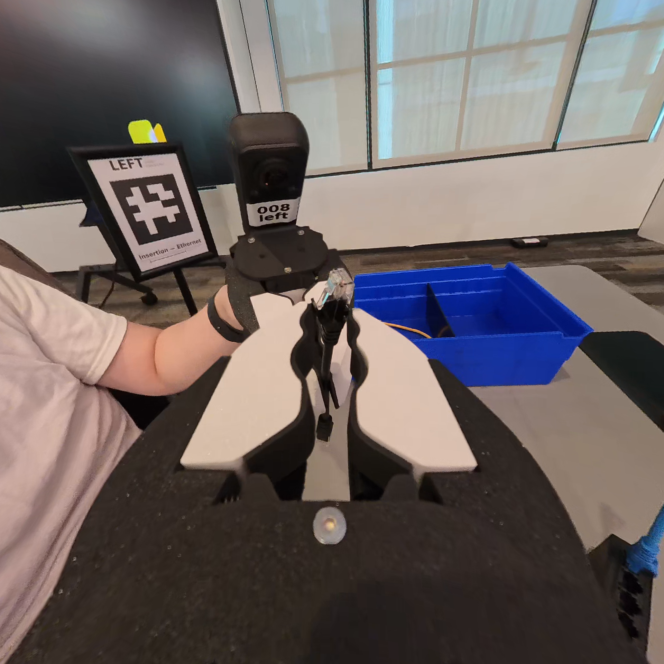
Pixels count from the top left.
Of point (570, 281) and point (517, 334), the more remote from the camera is point (570, 281).
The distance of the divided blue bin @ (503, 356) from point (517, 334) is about 37mm.
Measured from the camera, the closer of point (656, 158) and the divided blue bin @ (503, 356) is the divided blue bin @ (503, 356).
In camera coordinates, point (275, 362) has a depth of 91mm.
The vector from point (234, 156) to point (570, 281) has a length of 745mm.
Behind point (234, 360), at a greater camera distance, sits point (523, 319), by 365mm.
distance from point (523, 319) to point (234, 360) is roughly 503mm
